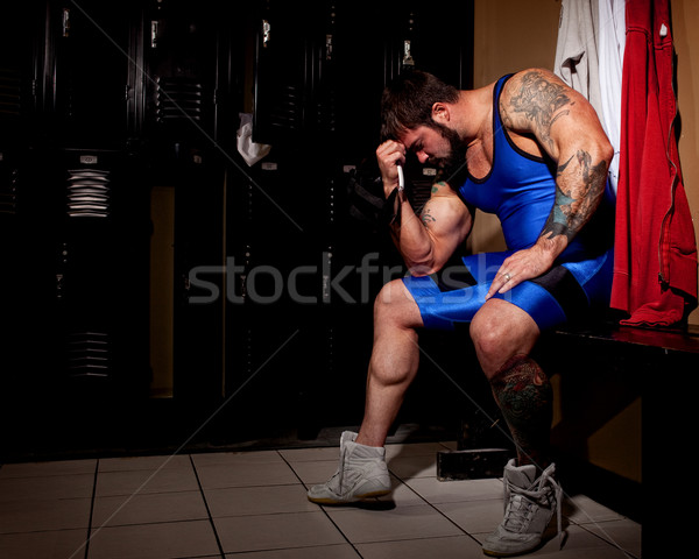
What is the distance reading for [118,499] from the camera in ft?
6.19

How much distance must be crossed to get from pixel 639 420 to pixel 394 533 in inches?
33.7

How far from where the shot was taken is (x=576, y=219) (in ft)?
4.88

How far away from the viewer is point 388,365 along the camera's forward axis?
1.80 metres

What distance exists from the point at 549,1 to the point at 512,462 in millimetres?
1889

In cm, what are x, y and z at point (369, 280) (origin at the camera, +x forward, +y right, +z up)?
(286, 10, 0)

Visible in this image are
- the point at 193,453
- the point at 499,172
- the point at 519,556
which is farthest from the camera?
the point at 193,453

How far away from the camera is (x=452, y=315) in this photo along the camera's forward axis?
1.74 meters

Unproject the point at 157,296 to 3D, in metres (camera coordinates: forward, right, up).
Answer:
(3.42, -1.07, -0.09)

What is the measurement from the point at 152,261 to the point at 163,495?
1745 mm

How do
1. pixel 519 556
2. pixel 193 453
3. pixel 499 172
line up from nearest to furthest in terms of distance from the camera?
1. pixel 519 556
2. pixel 499 172
3. pixel 193 453

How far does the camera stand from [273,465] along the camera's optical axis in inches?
91.2

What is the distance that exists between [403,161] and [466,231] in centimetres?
36

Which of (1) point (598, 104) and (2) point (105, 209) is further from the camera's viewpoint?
(2) point (105, 209)

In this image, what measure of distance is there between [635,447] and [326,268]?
4.79 ft

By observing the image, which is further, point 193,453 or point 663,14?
point 193,453

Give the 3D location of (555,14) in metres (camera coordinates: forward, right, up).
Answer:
(2.45, 0.82, 1.06)

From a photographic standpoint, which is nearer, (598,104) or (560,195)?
(560,195)

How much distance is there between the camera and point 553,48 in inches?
96.7

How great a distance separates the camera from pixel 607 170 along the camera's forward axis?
1.48 m

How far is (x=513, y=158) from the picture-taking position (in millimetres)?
1695

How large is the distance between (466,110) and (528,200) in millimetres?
349

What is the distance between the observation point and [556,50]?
2293 mm
